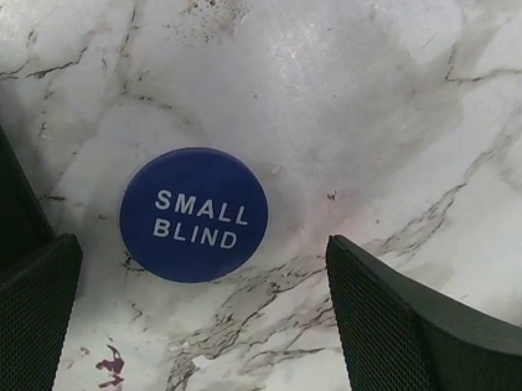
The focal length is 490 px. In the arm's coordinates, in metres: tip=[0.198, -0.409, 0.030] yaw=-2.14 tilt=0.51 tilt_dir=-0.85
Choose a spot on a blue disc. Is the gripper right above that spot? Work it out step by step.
Blue disc: pixel (196, 207)
Spot straight below the gripper: (197, 228)
Gap right in the image ≈ -0.001 m
Gap up in the image ≈ 0.007 m
Image right, in the arm's axes = (cos(yaw), sin(yaw)) = (cos(-2.14), sin(-2.14)) = (-0.539, -0.842)
Image up, in the arm's axes = (-sin(yaw), cos(yaw)) = (0.842, -0.539)
Move = gap right × image right + gap up × image up = -0.001 × (-0.539, -0.842) + 0.007 × (0.842, -0.539) = (0.006, -0.003) m
New position = tip + move = (0.198, -0.409) + (0.006, -0.003) = (0.204, -0.412) m
Length of the move = √(0.006² + (-0.003)²) = 0.007 m
Lined up (within 0.02 m)? 0.007 < 0.02, so yes
